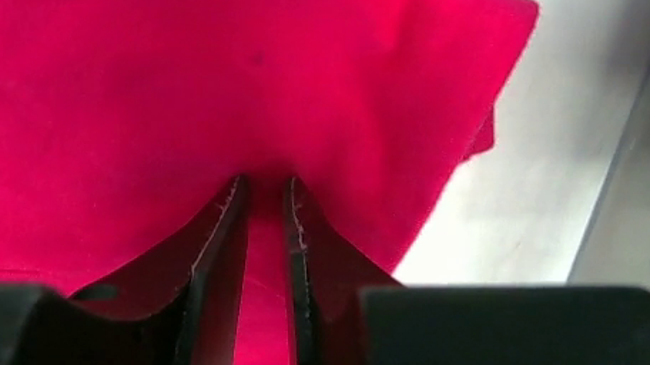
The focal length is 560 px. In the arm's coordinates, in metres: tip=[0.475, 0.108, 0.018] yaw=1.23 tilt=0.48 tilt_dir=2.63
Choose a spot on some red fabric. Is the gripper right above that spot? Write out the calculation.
Red fabric: pixel (57, 70)
Spot straight below the gripper: (264, 191)
Error right in the picture ≈ -0.047 m
Error up in the picture ≈ 0.036 m
Picture right, in the arm's axes = (cos(yaw), sin(yaw)) = (cos(1.23), sin(1.23)) = (0.334, 0.942)
Picture up, in the arm's axes = (-sin(yaw), cos(yaw)) = (-0.942, 0.334)
Move = error right * picture right + error up * picture up = -0.047 * (0.334, 0.942) + 0.036 * (-0.942, 0.334) = (-0.050, -0.032) m
New position = tip + move = (0.475, 0.108) + (-0.050, -0.032) = (0.425, 0.076) m
Distance to move = sqrt((-0.050)^2 + (-0.032)^2) = 0.059 m
Lined up (within 0.02 m)? 0.059 >= 0.02, so no
